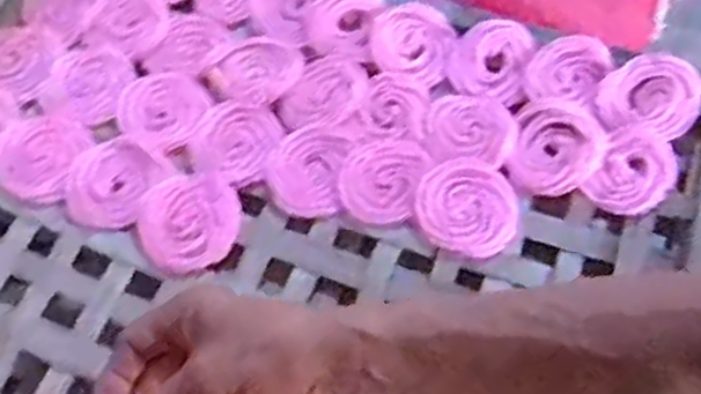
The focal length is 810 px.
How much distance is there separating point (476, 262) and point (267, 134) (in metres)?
0.188

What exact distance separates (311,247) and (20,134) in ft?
0.794

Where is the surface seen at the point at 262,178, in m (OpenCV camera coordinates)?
(-0.065, -0.014, 0.614)

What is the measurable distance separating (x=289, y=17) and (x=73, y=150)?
0.657 ft

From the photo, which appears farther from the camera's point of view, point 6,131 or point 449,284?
point 6,131

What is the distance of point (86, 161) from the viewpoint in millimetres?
629

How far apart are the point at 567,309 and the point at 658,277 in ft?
0.172

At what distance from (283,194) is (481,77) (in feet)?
0.584

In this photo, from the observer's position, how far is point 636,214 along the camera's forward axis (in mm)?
565

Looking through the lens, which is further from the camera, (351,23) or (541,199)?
(351,23)

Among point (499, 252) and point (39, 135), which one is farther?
point (39, 135)

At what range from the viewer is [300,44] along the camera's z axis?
0.666m

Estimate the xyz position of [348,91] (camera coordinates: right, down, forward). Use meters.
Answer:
(-0.001, -0.082, 0.635)

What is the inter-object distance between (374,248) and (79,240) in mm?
213

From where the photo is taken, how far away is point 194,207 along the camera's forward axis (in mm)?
606

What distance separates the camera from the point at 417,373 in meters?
0.429

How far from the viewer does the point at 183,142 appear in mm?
634

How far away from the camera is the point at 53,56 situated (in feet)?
2.227

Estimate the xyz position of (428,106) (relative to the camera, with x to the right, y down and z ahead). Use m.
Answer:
(0.061, -0.070, 0.625)

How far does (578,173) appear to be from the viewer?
0.576 metres

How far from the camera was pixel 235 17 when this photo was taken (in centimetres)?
68.7
